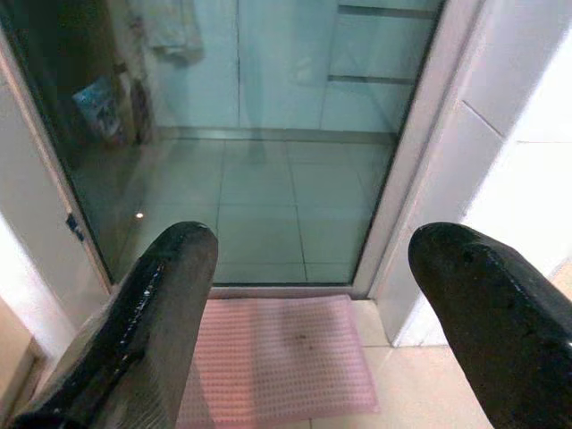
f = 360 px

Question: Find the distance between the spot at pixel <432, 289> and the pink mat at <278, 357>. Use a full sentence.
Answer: The spot at pixel <432, 289> and the pink mat at <278, 357> sit about 29.6 in from each other.

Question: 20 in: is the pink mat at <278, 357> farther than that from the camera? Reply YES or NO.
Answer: YES

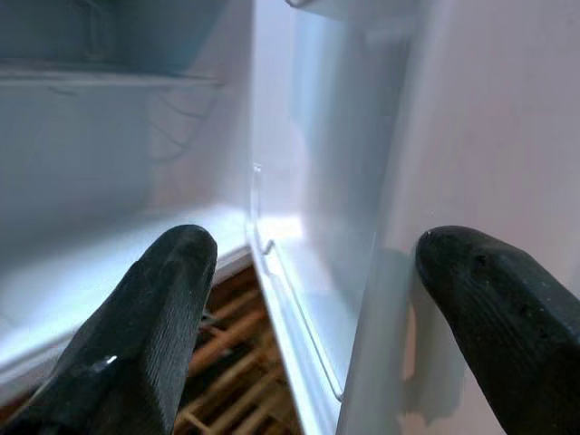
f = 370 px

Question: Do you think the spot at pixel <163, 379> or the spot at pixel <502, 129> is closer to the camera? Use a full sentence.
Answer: Comparing the spot at pixel <163, 379> and the spot at pixel <502, 129>, the smaller distance from the camera belongs to the spot at pixel <163, 379>.

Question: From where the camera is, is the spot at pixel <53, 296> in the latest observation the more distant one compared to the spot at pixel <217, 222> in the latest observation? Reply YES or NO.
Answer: NO

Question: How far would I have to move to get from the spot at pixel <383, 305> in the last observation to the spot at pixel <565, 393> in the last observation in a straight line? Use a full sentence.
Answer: The 3D distance between the spot at pixel <383, 305> in the last observation and the spot at pixel <565, 393> in the last observation comes to 1.9 in.

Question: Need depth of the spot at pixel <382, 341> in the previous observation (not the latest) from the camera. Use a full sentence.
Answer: The scene depth at the spot at pixel <382, 341> in the previous observation (not the latest) is 32.2 in.

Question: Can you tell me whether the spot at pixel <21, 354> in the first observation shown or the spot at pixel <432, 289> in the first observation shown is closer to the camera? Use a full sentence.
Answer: Between the spot at pixel <21, 354> in the first observation shown and the spot at pixel <432, 289> in the first observation shown, the one closer to the camera is the spot at pixel <432, 289> in the first observation shown.

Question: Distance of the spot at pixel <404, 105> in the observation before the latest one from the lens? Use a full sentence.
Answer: The distance between the camera and the spot at pixel <404, 105> in the observation before the latest one comes out to 24.4 in.

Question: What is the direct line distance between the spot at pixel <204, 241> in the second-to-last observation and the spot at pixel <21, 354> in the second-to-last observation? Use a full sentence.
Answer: A straight line from the spot at pixel <204, 241> in the second-to-last observation to the spot at pixel <21, 354> in the second-to-last observation would be 32.7 in long.

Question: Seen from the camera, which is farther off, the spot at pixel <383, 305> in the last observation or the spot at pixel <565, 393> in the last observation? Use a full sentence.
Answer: Comparing the spot at pixel <383, 305> in the last observation with the spot at pixel <565, 393> in the last observation, the object at greater depth is the spot at pixel <383, 305> in the last observation.

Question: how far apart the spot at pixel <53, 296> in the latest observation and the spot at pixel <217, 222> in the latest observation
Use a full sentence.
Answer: The spot at pixel <53, 296> in the latest observation and the spot at pixel <217, 222> in the latest observation are 8.2 in apart.

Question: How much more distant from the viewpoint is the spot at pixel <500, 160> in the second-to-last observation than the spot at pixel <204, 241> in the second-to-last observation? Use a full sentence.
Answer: The depth of the spot at pixel <500, 160> in the second-to-last observation minus the depth of the spot at pixel <204, 241> in the second-to-last observation comes out to 15.1 in.

